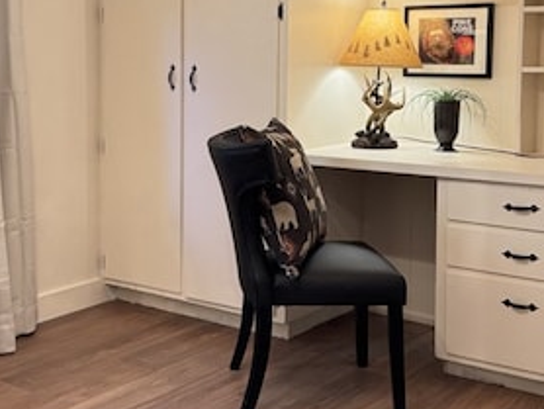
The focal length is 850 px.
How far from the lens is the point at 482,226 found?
3007mm

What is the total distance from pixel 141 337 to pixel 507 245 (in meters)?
1.52

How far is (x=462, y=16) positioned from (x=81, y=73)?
1691 mm

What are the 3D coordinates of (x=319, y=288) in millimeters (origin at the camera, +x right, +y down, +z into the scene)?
(150, 264, 2769)

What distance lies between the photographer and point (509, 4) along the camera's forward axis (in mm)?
3420

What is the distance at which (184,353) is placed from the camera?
3.39 meters

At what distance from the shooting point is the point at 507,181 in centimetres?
292

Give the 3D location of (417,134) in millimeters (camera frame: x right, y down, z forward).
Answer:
(636, -313, 3760)

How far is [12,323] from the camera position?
3369 millimetres

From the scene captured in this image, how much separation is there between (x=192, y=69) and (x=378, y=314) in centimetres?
140

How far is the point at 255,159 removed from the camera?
2.69 m

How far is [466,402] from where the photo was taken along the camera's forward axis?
117 inches

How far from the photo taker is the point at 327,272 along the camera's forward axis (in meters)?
2.79

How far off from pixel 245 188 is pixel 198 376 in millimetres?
820

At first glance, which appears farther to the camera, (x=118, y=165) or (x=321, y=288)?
(x=118, y=165)

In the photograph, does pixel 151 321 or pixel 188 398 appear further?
pixel 151 321

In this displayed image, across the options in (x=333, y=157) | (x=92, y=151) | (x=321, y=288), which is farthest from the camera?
(x=92, y=151)

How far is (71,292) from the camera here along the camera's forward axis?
3.88 m

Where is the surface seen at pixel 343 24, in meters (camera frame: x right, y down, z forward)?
(0.31, -0.77, 3.62)

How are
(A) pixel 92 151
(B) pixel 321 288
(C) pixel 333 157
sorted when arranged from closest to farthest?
(B) pixel 321 288
(C) pixel 333 157
(A) pixel 92 151

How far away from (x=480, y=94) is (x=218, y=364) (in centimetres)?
153

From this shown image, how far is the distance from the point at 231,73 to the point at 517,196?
1233mm

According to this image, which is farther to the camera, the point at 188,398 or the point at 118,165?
the point at 118,165
